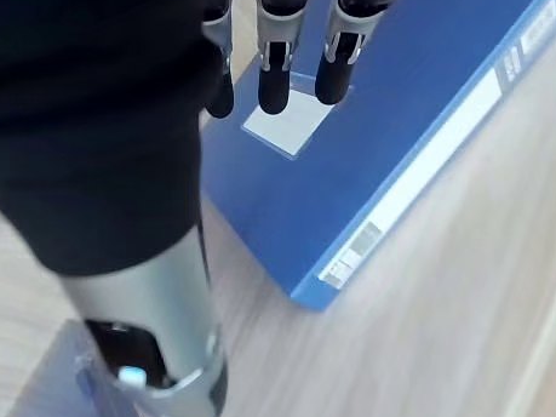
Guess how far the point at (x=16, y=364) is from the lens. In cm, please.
Roughly 35.3 centimetres from the viewpoint.
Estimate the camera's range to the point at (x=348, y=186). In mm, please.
Roughly 214 millimetres from the viewpoint.
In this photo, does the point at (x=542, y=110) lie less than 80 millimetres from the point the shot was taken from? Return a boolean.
false
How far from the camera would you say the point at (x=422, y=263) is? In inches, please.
The camera is 7.9 inches from the point at (x=422, y=263).
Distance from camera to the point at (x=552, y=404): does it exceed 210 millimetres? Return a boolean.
true
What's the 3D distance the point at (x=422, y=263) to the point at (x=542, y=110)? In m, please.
Looks like 0.096 metres.
